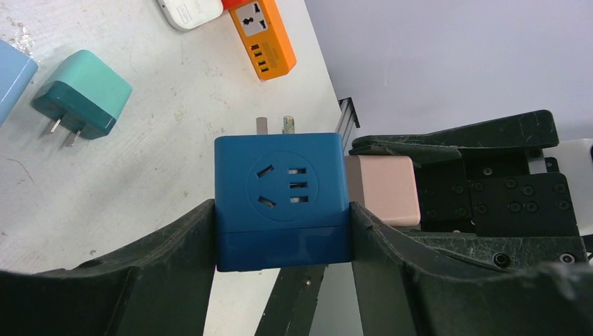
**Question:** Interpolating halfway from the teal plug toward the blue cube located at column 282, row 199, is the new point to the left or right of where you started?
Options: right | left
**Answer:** right

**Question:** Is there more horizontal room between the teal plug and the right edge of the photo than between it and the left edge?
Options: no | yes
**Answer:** yes

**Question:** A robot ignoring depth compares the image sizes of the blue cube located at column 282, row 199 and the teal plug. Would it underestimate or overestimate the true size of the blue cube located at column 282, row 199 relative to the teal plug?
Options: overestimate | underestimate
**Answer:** overestimate

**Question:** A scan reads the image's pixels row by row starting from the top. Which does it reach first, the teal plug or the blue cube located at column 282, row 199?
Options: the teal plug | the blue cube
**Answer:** the teal plug

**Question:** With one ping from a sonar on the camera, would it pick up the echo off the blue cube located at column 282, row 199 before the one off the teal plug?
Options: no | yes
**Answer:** yes

